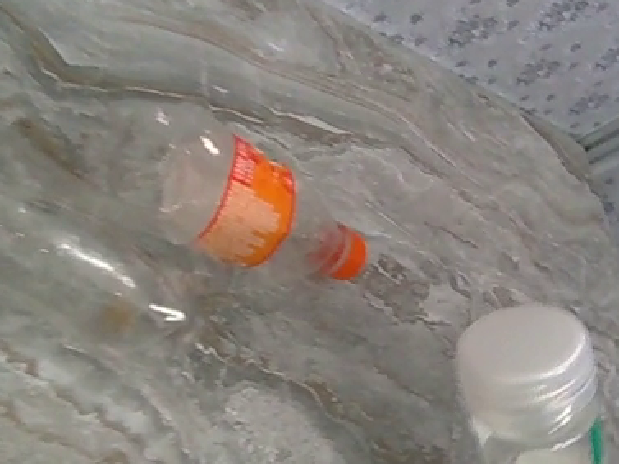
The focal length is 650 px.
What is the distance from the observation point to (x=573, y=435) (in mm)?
175

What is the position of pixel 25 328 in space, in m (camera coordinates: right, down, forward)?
(-0.114, 0.040, 0.276)

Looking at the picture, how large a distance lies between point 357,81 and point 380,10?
0.097 metres

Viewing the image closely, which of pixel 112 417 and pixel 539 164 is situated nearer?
pixel 112 417

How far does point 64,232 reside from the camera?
0.304m

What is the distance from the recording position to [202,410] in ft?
1.012

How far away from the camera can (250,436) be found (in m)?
0.317

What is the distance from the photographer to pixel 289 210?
12.80 inches

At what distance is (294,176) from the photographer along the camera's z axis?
0.407 m

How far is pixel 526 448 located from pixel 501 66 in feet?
1.790

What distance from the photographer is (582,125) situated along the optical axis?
0.778 metres

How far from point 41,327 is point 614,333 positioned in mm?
551

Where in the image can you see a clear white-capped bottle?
(531,428)

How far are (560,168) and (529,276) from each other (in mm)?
197

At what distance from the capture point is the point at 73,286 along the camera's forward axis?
295 millimetres

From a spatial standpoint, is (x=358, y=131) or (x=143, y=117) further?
(x=358, y=131)

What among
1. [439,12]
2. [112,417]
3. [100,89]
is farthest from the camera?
[439,12]

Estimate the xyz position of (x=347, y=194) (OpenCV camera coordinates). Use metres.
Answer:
(0.026, -0.025, 0.440)
